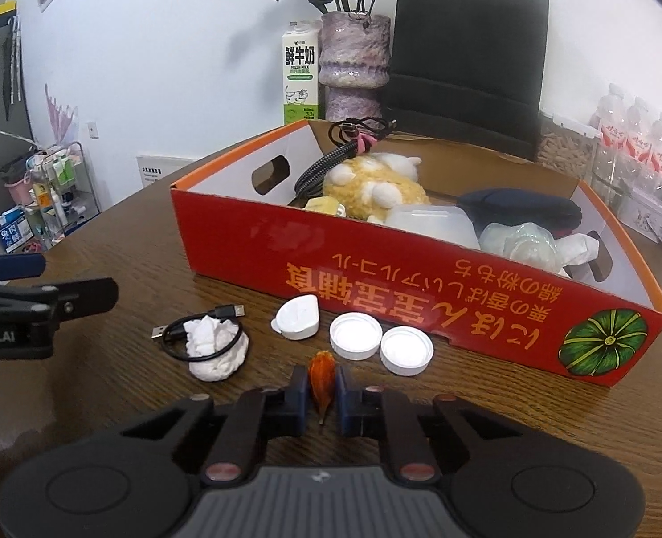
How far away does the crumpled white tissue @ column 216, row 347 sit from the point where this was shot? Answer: 16.4 cm
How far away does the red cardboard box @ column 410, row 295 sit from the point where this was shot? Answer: 17.6 cm
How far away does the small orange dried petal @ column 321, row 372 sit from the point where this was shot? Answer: 12.2 cm
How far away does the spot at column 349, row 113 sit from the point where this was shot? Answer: 56.5 cm
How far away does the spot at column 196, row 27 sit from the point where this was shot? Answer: 69.1 cm
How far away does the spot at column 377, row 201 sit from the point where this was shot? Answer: 25.6 cm
